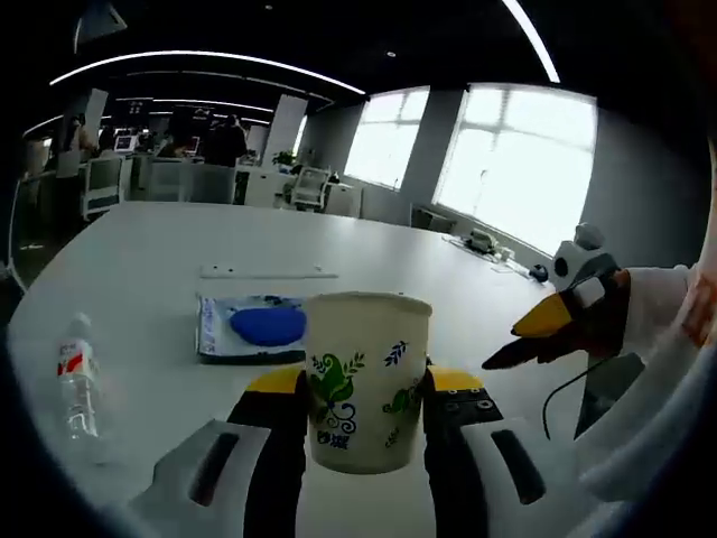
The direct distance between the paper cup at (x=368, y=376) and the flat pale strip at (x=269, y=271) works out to 41 centimeters.
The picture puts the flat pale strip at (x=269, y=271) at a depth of 45 centimeters.
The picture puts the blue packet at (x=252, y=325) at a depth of 28 centimeters.
